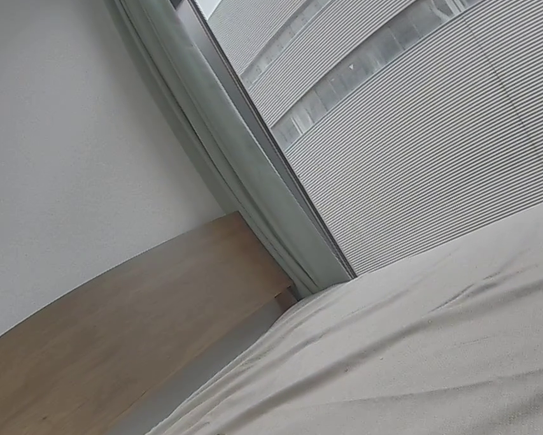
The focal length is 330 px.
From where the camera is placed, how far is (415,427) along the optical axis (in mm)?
220

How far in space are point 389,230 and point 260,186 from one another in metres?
0.498

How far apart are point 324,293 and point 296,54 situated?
2.874 feet

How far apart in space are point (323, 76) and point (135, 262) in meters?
0.876

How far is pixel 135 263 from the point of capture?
1.139 metres

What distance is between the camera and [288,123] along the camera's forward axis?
1.305 metres

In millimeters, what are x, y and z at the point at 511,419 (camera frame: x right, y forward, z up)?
(160, 155, -136)

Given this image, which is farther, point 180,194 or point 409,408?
point 180,194

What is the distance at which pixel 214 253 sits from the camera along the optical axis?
50.92 inches

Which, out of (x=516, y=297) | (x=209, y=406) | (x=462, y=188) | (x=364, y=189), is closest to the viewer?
(x=516, y=297)

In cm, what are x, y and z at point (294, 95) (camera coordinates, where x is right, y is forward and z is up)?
(6.6, 125.8, 45.2)

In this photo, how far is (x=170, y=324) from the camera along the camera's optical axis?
42.32 inches

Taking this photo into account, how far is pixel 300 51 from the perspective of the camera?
120.1cm

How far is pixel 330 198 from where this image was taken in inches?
48.57

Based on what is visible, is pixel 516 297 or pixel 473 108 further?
pixel 473 108

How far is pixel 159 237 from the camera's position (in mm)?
1272

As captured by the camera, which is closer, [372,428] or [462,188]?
[372,428]

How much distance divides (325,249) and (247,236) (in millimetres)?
351

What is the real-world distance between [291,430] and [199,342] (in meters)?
0.776

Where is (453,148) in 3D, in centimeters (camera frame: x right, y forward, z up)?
(50.0, 86.6, 22.3)

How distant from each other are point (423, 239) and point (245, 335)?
0.729 meters

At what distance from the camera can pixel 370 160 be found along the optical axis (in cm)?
108.3

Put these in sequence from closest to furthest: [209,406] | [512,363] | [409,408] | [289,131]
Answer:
1. [512,363]
2. [409,408]
3. [209,406]
4. [289,131]
